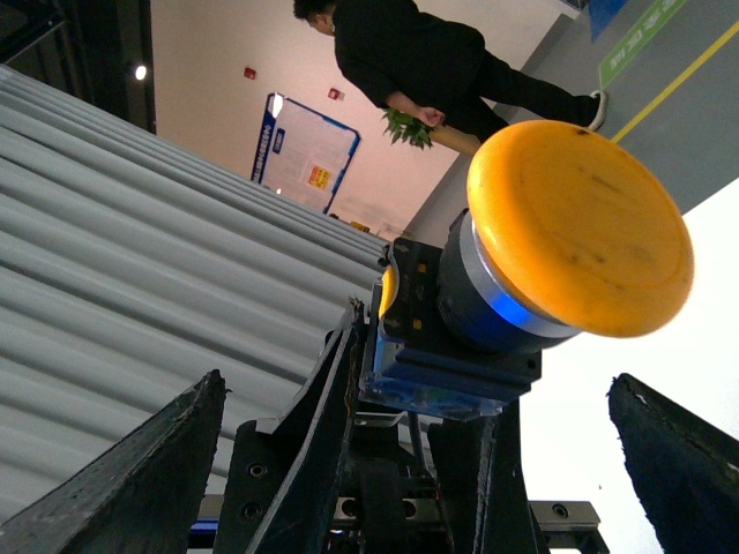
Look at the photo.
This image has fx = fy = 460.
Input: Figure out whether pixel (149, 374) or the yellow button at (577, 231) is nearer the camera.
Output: The yellow button at (577, 231).
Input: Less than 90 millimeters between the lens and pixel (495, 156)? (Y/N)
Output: Y.
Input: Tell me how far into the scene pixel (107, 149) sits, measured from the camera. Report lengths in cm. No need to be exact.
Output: 185 centimeters.
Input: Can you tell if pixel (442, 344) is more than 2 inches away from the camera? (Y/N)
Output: Y.
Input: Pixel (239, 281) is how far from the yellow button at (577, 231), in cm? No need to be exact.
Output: 178 centimeters.
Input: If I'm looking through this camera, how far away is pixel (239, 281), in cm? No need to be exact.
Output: 176 centimeters.
